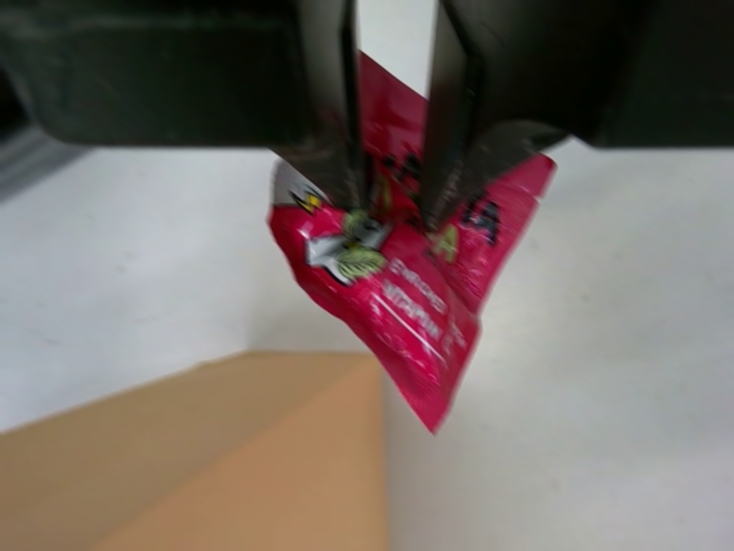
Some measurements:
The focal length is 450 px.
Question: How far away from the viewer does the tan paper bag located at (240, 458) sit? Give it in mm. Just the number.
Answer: 145

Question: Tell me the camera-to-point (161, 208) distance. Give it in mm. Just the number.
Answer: 369

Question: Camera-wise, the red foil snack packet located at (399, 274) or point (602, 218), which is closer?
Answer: red foil snack packet located at (399, 274)

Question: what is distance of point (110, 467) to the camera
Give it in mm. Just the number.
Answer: 141

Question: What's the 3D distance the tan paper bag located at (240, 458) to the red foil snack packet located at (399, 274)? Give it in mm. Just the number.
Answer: 80

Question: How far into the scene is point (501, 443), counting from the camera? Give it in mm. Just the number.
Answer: 290

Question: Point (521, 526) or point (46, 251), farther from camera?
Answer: point (46, 251)

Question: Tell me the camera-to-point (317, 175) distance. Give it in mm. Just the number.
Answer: 95

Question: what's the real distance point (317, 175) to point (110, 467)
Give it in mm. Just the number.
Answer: 118

